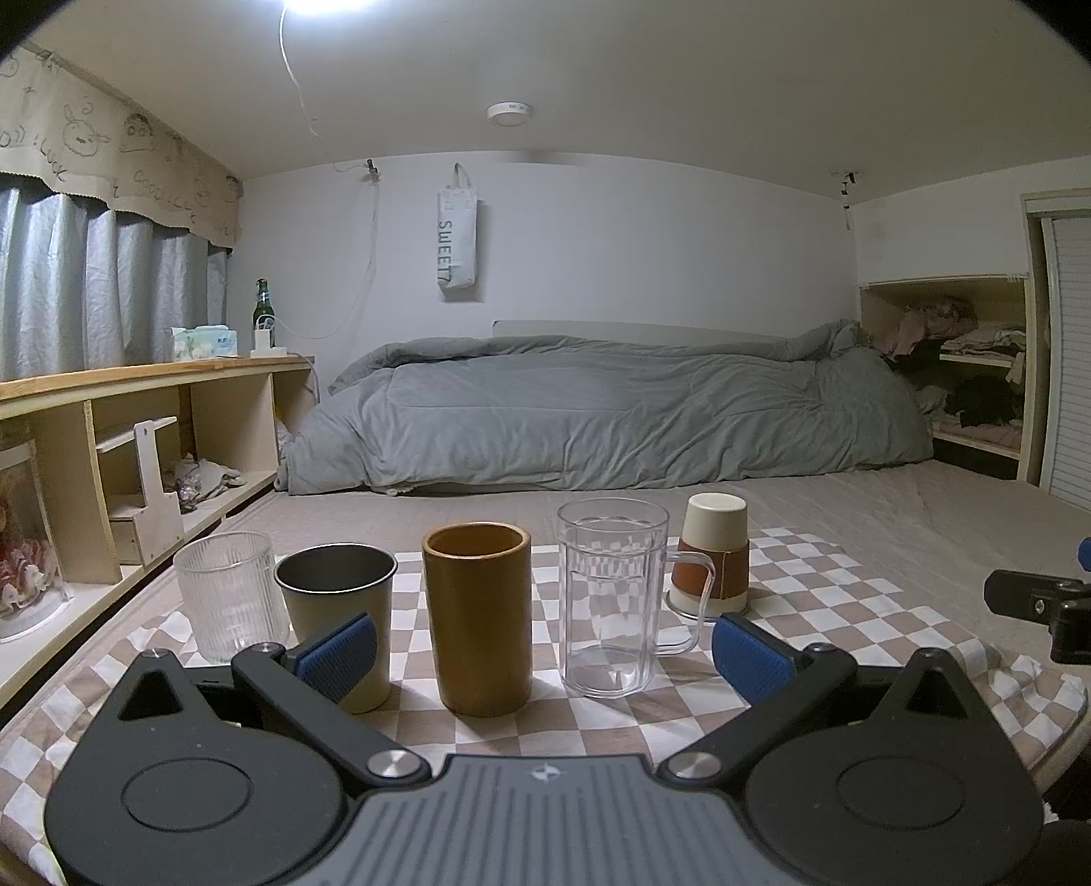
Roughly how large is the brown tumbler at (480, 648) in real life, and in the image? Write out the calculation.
Real span ≈ 13.6 cm
Opposite edges: (475, 522), (483, 717)
Span in pixels = √((483 - 475)² + (717 - 522)²) = 195 px
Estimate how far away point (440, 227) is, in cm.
130.7
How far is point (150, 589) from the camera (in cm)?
53.3
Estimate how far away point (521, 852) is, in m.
0.05
